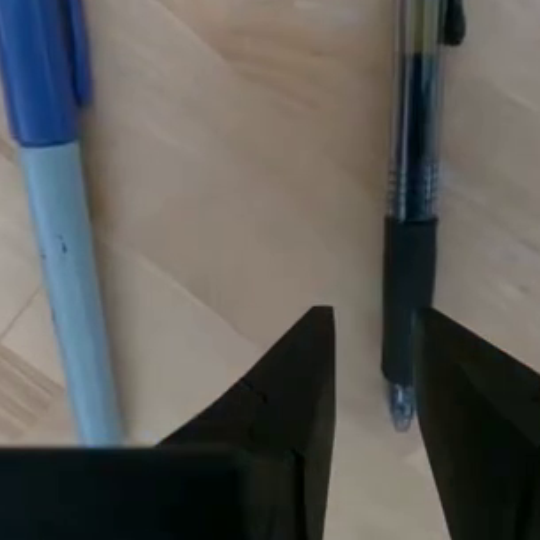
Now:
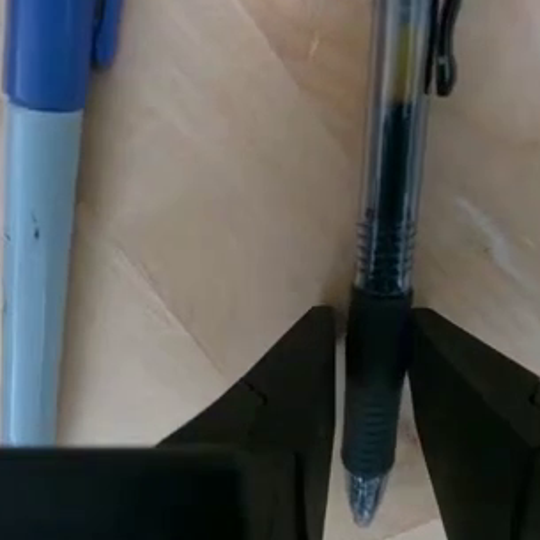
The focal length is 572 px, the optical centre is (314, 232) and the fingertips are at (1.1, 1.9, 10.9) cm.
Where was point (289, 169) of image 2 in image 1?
[256, 146]
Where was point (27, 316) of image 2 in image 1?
[71, 317]
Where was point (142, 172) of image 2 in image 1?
[139, 181]
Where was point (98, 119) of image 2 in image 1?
[92, 147]
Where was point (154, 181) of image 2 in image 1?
[150, 185]
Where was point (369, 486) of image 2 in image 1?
[406, 392]
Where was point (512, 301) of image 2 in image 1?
[467, 215]
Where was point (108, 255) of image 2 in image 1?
[127, 256]
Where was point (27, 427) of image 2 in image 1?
[96, 425]
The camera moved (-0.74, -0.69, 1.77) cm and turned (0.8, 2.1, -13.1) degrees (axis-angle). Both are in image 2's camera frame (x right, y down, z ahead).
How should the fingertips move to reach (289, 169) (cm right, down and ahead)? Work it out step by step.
Match in image 1: (256, 146)
Lens distortion: small
Without the rotation = (256, 146) rotated by (-0.8, -2.1, 13.1) degrees = (255, 140)
Parallax in x = 255 - 289 = -34 px
Pixels from centre = 255 - 314 = -59 px
Depth = (focal length * move right - pixels from centre * move ahead) / parallax = (572 * (-0.74) - (-59) * 1.77) / (-34) = (-423.28 - (-104.43)) / (-34) = -318.85 / (-34) = 9.4 cm
Right of the camera = (x - centre x) * depth / focal length = (289 - 314) * 9.4 / 572 = -0.4 cm
Down from the camera = (y - centre y) * depth / focal length = (169 - 232) * 9.4 / 572 = -1.0 cm
Offset = (right, down, depth) - fingertips = (-0.4, -1.0, 9.4) - (1.1, 1.9, 10.9) = (-1.5, -2.9, -1.5) cm
Would closing now pinch that exact spot? no
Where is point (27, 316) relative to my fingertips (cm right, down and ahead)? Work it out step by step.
Match in image 1: (71, 317)
Lens distortion: small
Without the rotation = (71, 317) rotated by (-0.8, -2.1, 13.1) degrees = (31, 266)
Parallax in y = 266 - 316 = -50 px
Pixels from centre = 266 - 232 = 34 px
Depth = (focal length * move down - pixels from centre * move ahead) / parallax = (572 * (-0.69) - 34 * 1.77) / (-50) = (-394.68 - 60.18) / (-50) = -454.86 / (-50) = 9.1 cm
Right of the camera = (x - centre x) * depth / focal length = (27 - 314) * 9.1 / 572 = -4.6 cm
Down from the camera = (y - centre y) * depth / focal length = (316 - 232) * 9.1 / 572 = 1.3 cm
Offset = (right, down, depth) - fingertips = (-4.6, 1.3, 9.1) - (1.1, 1.9, 10.9) = (-5.7, -0.6, -1.8) cm
Would closing now pinch that exact spot? no
